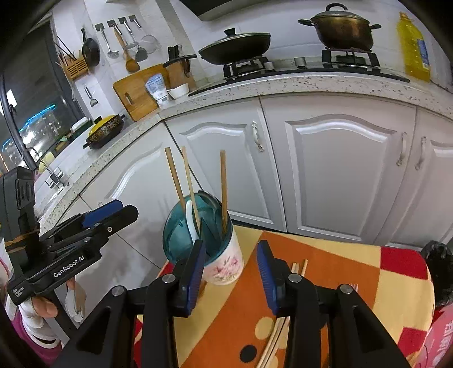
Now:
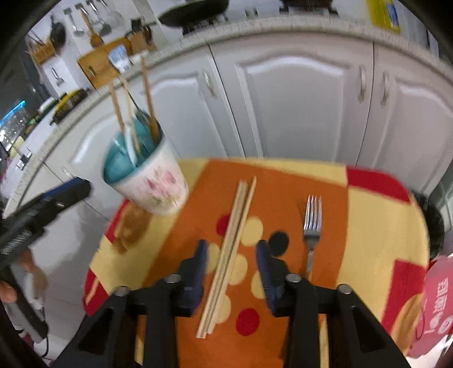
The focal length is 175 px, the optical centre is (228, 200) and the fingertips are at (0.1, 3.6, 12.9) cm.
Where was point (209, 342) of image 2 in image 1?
out of view
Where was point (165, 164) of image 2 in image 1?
[232, 252]
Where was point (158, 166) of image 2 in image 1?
[228, 256]
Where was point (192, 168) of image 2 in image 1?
[247, 241]
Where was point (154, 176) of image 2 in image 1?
[223, 264]
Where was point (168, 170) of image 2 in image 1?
[233, 256]
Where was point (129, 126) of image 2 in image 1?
[190, 200]
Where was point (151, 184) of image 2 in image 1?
[219, 270]
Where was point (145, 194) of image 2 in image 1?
[210, 276]
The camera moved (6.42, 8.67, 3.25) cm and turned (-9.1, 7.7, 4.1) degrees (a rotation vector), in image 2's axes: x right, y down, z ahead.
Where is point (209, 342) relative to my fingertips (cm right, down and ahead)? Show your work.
Same point in image 1: out of view, so can't triangulate
Estimated depth ≈ 16.1 cm
Right of the camera ≈ -2.3 cm
Down from the camera ≈ 17.4 cm
From the fingertips = (right, down, depth) - fingertips = (-2.3, 17.4, 16.1) - (0.1, 3.6, 12.9) = (-2.4, 13.8, 3.2) cm
Would the fingertips close on that exact spot? no
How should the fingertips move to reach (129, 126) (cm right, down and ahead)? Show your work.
Same point in image 1: (190, 200)
Lens distortion: too large to triangulate
Estimated depth ≈ 24.4 cm
Right of the camera ≈ -16.8 cm
Down from the camera ≈ -12.6 cm
From the fingertips = (right, down, depth) - fingertips = (-16.8, -12.6, 24.4) - (0.1, 3.6, 12.9) = (-16.9, -16.2, 11.5) cm
Would the fingertips close on that exact spot? no
